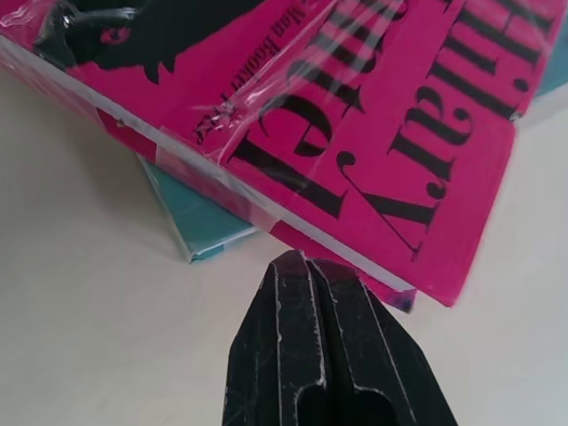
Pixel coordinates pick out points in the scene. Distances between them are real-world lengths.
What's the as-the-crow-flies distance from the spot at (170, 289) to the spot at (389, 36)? approx 123 millimeters
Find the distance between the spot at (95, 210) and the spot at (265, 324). Roughly 119 millimeters in a straight line.
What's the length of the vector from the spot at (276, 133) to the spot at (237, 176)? 19 millimeters
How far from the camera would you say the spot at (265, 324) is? 67 millimeters or so.
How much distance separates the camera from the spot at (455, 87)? Around 155 millimeters.
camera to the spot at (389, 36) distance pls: 151 millimeters, roughly.
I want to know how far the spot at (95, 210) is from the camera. 162 millimeters, roughly.
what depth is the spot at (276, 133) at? Close to 131 millimeters.
